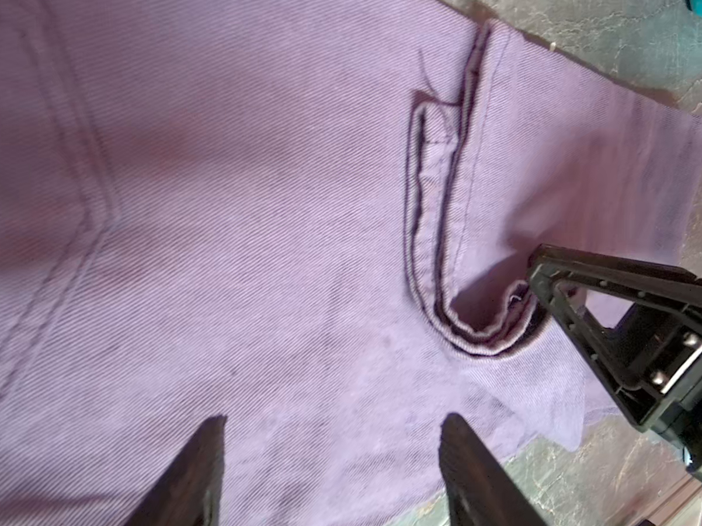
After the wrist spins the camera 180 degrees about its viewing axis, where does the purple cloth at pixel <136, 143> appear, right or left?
right
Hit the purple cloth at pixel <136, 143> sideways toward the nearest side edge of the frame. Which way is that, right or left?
left
